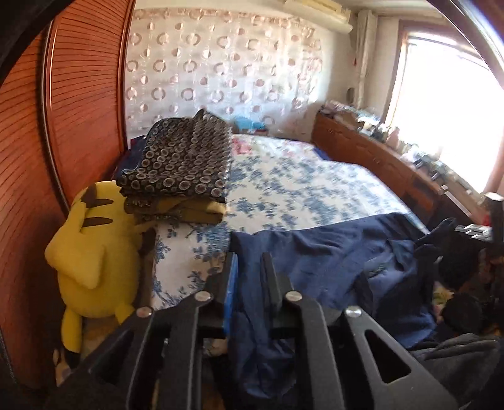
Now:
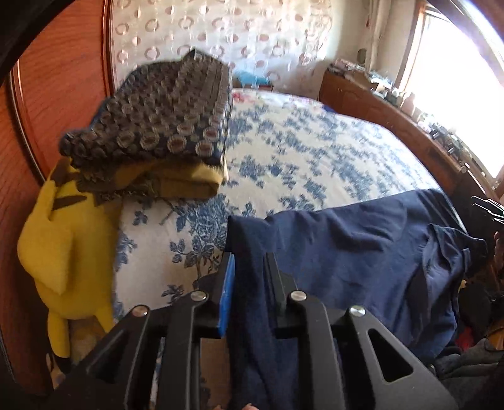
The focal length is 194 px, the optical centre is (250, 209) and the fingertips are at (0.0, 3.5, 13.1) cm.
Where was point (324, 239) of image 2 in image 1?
[289, 248]
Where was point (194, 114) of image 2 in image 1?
[209, 170]
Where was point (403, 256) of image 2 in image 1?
[355, 261]
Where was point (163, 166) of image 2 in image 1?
[189, 201]
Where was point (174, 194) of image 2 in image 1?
[194, 219]
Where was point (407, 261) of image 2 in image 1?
[359, 264]
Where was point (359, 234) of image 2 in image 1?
[316, 245]
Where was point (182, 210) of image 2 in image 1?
[199, 230]
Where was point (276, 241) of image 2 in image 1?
[258, 247]
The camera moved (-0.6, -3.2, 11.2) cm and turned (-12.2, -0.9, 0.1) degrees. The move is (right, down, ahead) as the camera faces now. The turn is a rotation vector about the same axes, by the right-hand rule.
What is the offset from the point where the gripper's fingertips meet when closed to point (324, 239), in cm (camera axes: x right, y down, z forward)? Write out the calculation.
In image 1: (289, 248)
Lens distortion: small
Without the rotation = (289, 248) rotated by (12.2, 0.9, -0.1) degrees = (291, 206)
Parallax in x = 291 - 324 = -33 px
Pixels from centre = 291 - 250 = 41 px
Depth = (focal length · move right - pixels from centre · move ahead) / parallax = (194 · (-0.6) - 41 · 11.2) / (-33) = (-116.4 - 459.2) / (-33) = -575.6 / (-33) = 17.4 cm
Right of the camera ≈ 7.0 cm
Down from the camera ≈ 2.9 cm
Offset = (right, down, depth) - fingertips = (7.0, 2.9, 17.4) - (0.0, 3.5, 13.1) = (7.0, -0.6, 4.3) cm
Between the fingers? no
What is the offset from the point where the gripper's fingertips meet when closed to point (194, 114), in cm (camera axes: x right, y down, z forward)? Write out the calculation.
In image 1: (209, 170)
Lens distortion: too large to triangulate
Estimated depth ≈ 17.7 cm
Right of the camera ≈ -5.8 cm
Down from the camera ≈ -9.7 cm
Offset = (right, down, depth) - fingertips = (-5.8, -9.7, 17.7) - (0.0, 3.5, 13.1) = (-5.8, -13.2, 4.6) cm
Between the fingers? no
